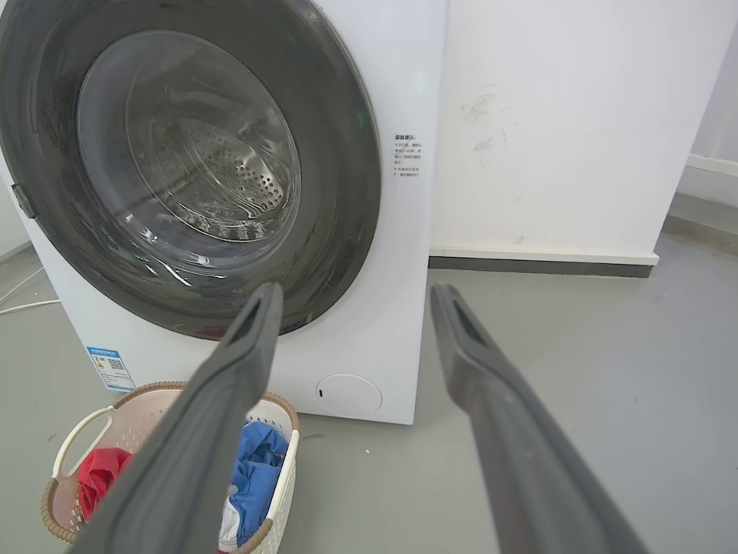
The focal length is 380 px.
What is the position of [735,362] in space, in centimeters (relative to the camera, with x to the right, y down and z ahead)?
(79.2, 18.4, 83.6)

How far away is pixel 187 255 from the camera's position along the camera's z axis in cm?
55.5

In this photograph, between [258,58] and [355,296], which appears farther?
[355,296]

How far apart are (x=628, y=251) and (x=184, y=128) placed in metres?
1.143

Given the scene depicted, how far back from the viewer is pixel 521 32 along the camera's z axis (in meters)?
0.846

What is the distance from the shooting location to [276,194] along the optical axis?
50.9 cm

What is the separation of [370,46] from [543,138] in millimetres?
734

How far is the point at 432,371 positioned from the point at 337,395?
252 millimetres

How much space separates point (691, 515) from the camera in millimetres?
570

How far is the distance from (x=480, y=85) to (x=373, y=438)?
0.817 metres

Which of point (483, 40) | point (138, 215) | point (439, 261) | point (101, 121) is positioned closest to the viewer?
point (101, 121)

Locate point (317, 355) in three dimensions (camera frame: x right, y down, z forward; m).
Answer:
(-0.084, 0.126, 0.608)

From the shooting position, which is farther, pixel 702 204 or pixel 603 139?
pixel 702 204

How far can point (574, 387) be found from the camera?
790 mm

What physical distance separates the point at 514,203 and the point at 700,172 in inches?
34.41

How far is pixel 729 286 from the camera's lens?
107.9 centimetres

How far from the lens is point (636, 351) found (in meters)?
0.875

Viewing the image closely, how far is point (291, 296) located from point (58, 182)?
0.349m

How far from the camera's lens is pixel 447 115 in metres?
0.947

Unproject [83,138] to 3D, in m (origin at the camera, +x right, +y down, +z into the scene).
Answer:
(-0.379, -0.184, 0.475)

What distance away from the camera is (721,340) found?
0.898 meters

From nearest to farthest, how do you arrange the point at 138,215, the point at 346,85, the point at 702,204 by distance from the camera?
1. the point at 346,85
2. the point at 138,215
3. the point at 702,204
